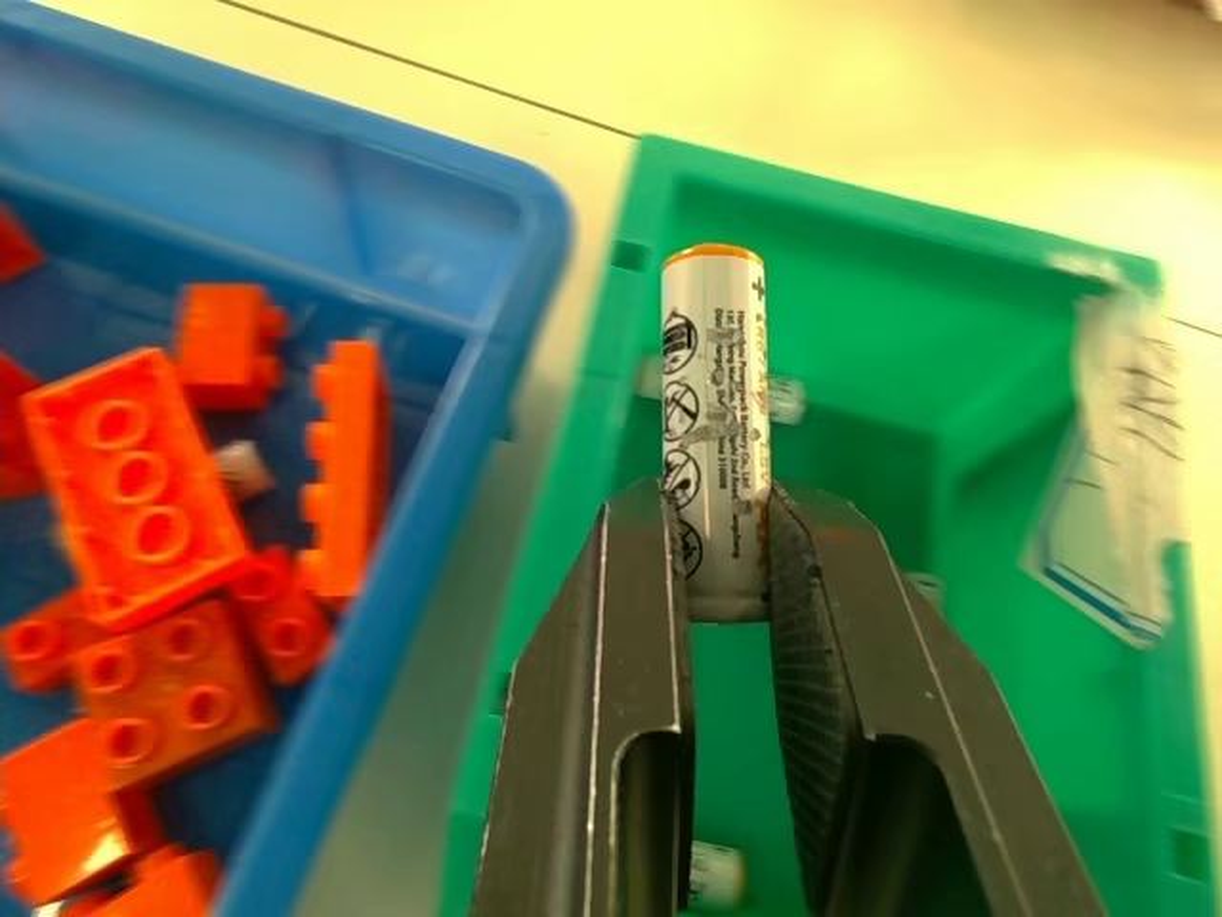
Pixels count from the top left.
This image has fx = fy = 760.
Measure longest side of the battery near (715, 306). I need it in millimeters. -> 50 mm.
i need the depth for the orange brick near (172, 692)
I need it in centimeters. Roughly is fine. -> 16 cm.
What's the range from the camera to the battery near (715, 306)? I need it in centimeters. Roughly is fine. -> 10 cm.
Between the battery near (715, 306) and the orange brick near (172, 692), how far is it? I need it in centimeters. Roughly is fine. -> 14 cm.
